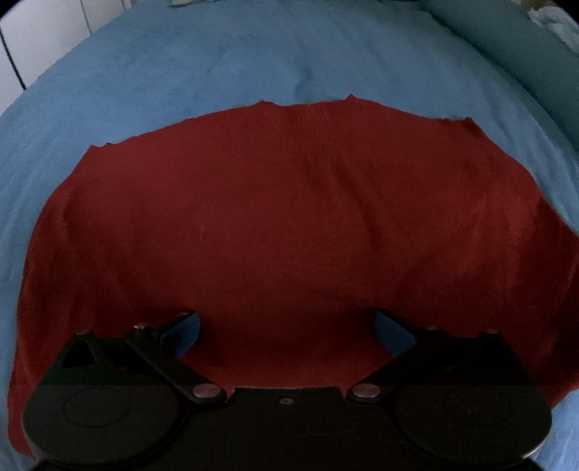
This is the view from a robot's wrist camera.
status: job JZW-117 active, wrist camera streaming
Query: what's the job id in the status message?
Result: JZW-117
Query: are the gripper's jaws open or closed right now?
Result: open
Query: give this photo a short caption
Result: dark red cloth on blue fabric
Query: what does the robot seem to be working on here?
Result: it seems to be handling or folding a piece of dark red fabric laid out on a blue sheet.
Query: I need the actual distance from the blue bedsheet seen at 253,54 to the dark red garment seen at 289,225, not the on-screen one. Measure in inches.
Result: 8.9 inches.
